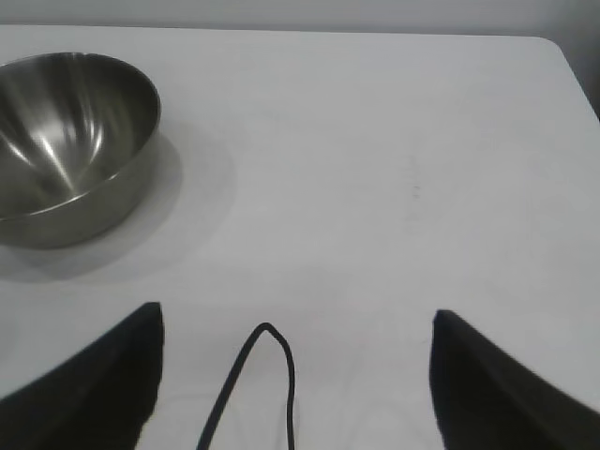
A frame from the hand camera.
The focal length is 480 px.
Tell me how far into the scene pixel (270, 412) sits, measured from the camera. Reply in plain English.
Pixel (270, 412) is at a depth of 32.0 cm.
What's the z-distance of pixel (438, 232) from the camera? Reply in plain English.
The estimated depth of pixel (438, 232) from the camera is 41.4 cm.
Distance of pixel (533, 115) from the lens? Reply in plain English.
In camera coordinates, pixel (533, 115) has a depth of 51.3 cm.
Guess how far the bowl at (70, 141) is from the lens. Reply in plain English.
The bowl at (70, 141) has a depth from the camera of 47.3 cm.
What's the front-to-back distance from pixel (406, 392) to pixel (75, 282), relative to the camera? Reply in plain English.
Measured from the camera, pixel (75, 282) sits behind pixel (406, 392) by 6.4 cm.
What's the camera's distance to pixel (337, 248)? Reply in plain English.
Relative to the camera, pixel (337, 248) sits at a depth of 40.5 cm.
